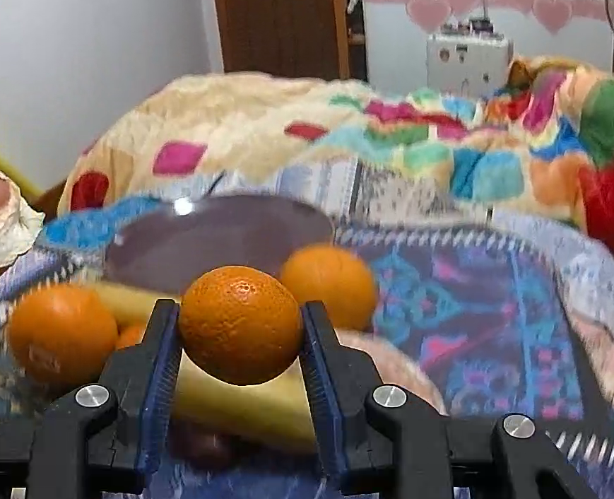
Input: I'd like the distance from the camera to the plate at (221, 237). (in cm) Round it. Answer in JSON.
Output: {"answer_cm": 39}
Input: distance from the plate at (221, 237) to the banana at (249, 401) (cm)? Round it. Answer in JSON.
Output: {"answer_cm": 23}
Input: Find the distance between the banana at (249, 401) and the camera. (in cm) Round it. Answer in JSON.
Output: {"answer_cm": 18}
